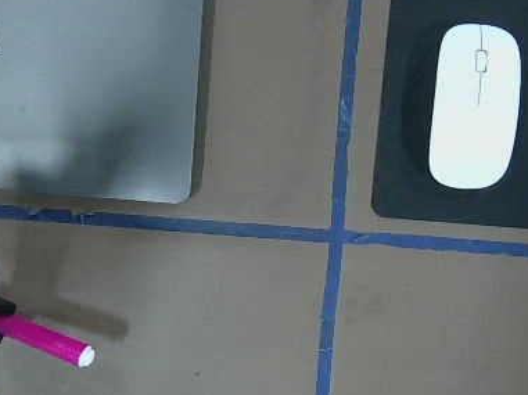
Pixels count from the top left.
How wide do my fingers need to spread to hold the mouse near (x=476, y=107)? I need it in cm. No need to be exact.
About 6 cm, judging by the image.

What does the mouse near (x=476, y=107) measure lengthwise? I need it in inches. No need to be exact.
I'd put the mouse near (x=476, y=107) at 4 in.

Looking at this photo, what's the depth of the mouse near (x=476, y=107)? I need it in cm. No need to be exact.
Somewhere near 44 cm.

